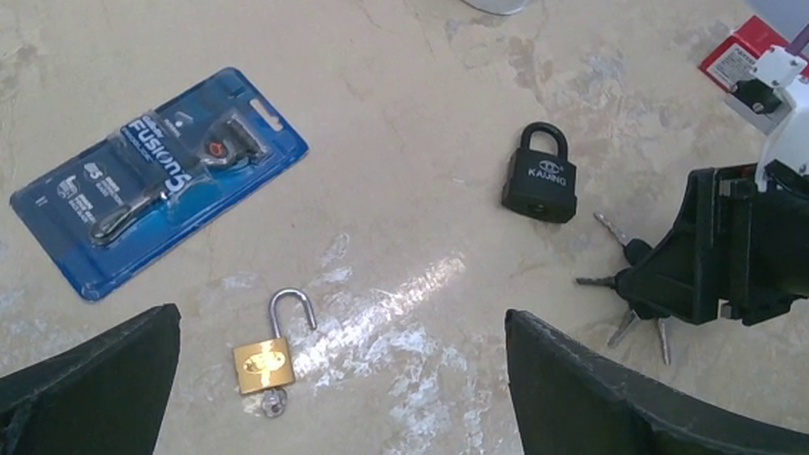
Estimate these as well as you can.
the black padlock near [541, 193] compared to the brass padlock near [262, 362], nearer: the brass padlock
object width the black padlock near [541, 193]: 5.5 cm
